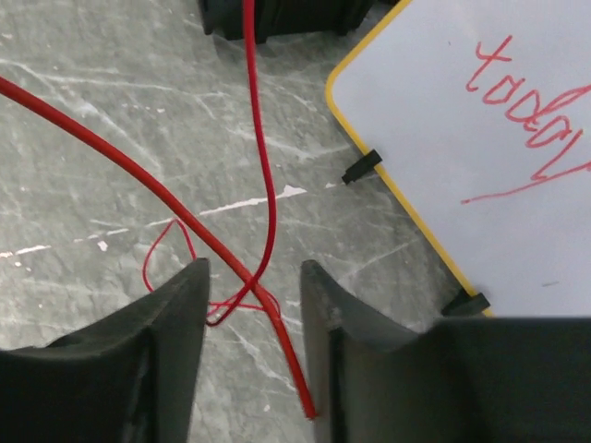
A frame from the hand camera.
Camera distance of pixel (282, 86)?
38.8 centimetres
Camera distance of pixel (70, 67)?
33.5 centimetres
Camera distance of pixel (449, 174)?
33.6 centimetres
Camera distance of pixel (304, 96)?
39.2 centimetres
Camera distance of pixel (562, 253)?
31.3 centimetres
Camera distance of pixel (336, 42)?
42.1 centimetres
